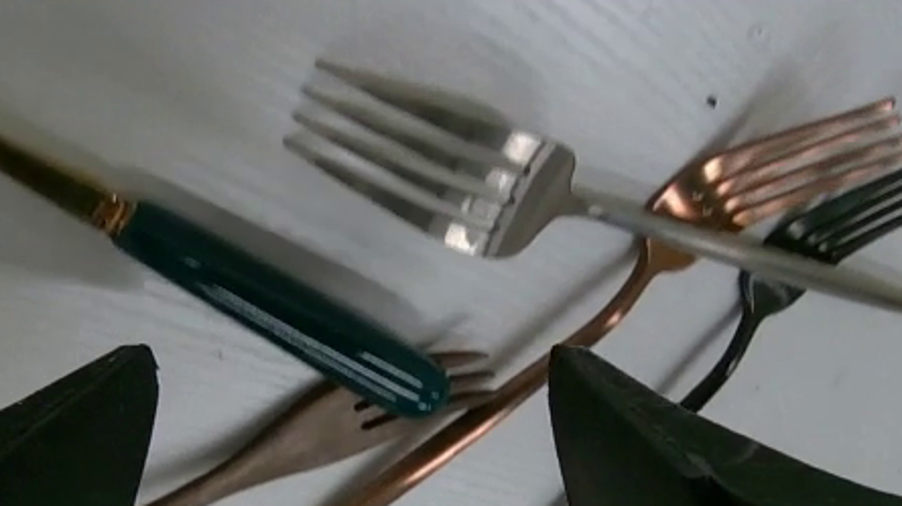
### A tool is carried from the silver fork at <482, 183> straight over to the copper fork at <734, 187>. Does it head right or left in the picture?
Options: left | right
right

### Where should a text box go to avoid covering the copper fork at <734, 187>, right or left?
Options: right | left
left

### To push the silver fork at <482, 183> toward the black fork at <856, 218>, which side of the silver fork at <482, 183> does my hand go on, left or right, from the camera's view?
Options: right | left
left

